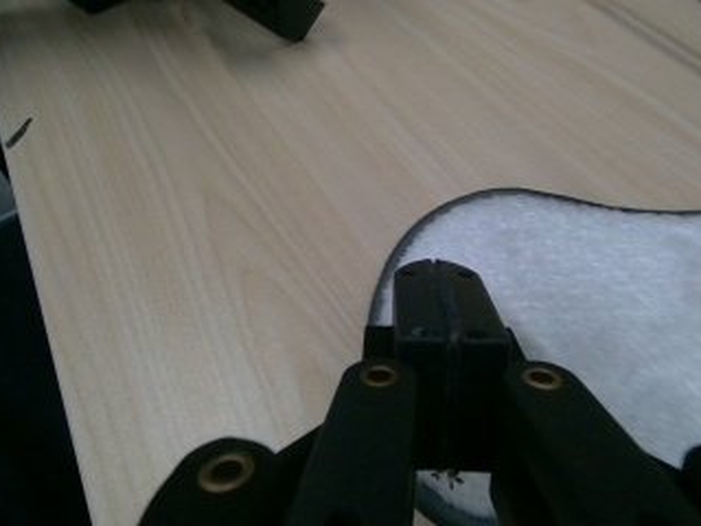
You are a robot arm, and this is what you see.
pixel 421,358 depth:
0.075 m
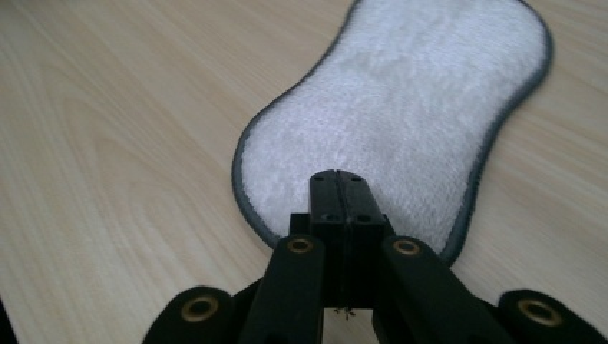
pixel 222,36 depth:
0.188 m
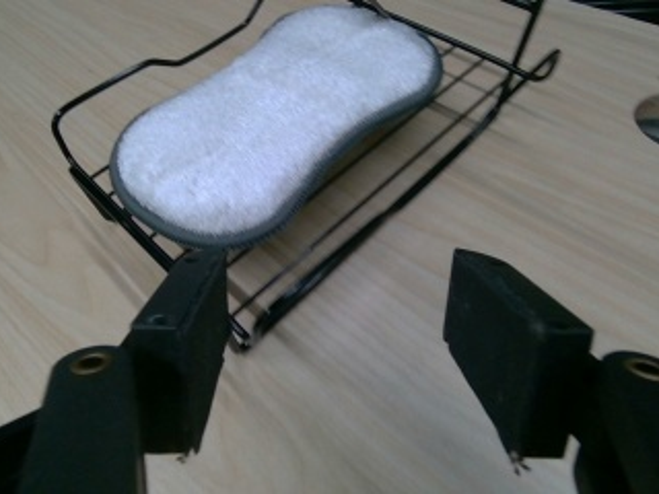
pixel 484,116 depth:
0.262 m
